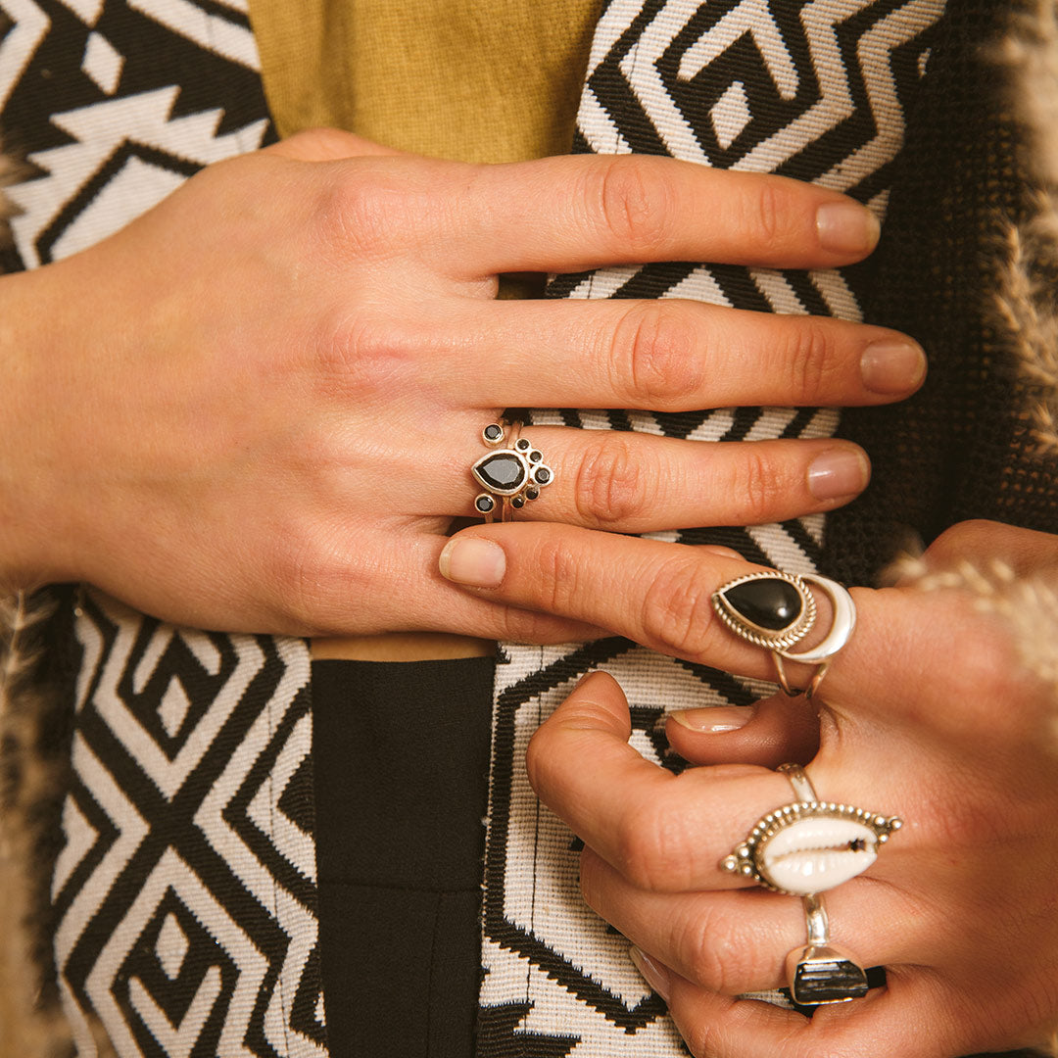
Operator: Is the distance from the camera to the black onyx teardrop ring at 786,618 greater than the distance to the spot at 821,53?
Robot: no
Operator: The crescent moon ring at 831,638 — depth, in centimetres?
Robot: approx. 19.6 cm
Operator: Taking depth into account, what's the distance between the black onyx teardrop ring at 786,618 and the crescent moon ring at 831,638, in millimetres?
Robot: approx. 8 mm
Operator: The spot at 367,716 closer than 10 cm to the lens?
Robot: no
